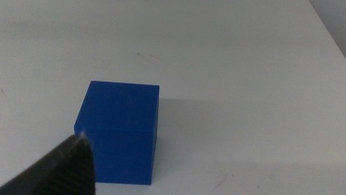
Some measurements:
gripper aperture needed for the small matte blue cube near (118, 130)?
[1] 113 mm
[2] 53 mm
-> 2
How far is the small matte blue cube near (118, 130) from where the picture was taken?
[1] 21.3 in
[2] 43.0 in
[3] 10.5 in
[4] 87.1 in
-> 3
